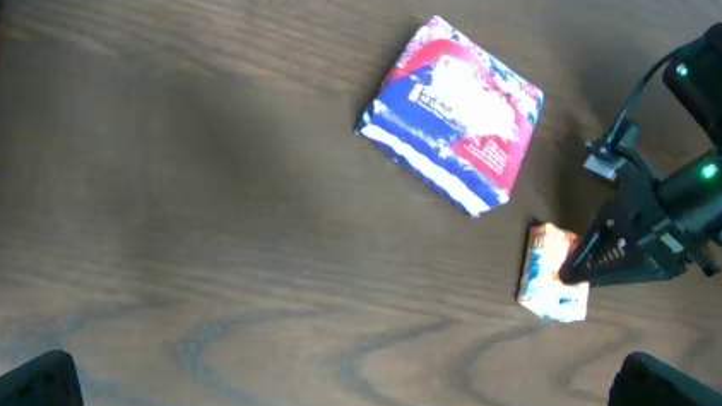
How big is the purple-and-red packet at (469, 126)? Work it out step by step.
Actual size ≈ 13.5 cm
Endpoints: (392, 70), (520, 163)
Size in pixels = sqrt((520 - 392)^2 + (163 - 70)^2) = 158 px
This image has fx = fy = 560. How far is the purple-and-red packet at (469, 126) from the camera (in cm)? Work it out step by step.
Depth = focal length * actual size / size in pixels = 560 * 13.5 / 158 = 47.8 cm
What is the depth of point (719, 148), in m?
0.394
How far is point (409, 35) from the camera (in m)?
0.534
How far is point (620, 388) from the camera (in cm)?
9.3
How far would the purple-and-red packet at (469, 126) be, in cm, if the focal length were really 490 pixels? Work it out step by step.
Depth = focal length * actual size / size in pixels = 490 * 13.5 / 158 = 41.9 cm
